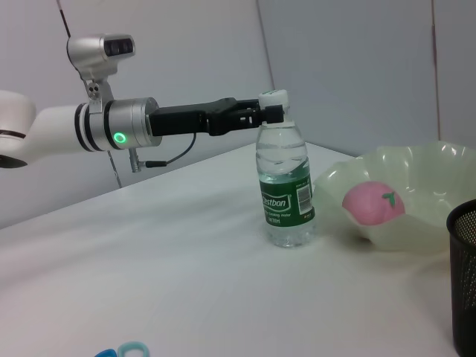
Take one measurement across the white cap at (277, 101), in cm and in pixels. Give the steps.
True size ≈ 3.0 cm
Opposite edges: (259, 103), (287, 100)
Apparent size = √((287 − 259)² + (103 − 100)²) = 28 px
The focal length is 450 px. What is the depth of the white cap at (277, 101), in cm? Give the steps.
Depth = focal length × true size ÷ apparent size = 450 × 3.0 ÷ 28 = 48.2 cm
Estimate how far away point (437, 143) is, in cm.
58.1
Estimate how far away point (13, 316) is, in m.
0.525
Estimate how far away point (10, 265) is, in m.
0.652
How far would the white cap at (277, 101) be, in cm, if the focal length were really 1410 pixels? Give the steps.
Depth = focal length × true size ÷ apparent size = 1410 × 3.0 ÷ 28 = 151.1 cm
